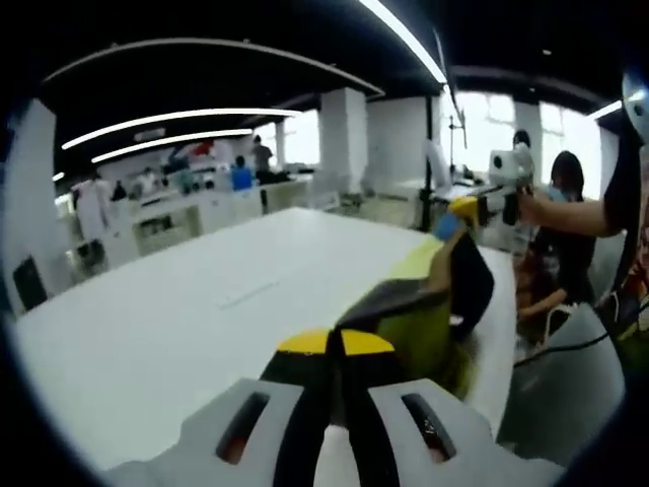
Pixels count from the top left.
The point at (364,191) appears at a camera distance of 156 in.
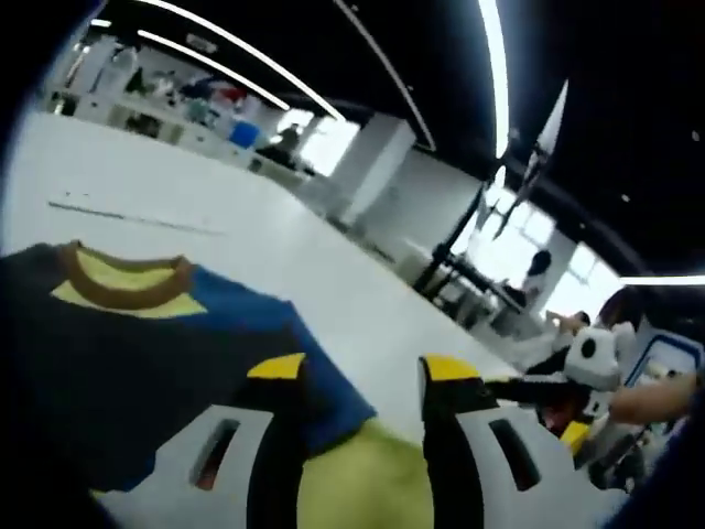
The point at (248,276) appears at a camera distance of 9 in.
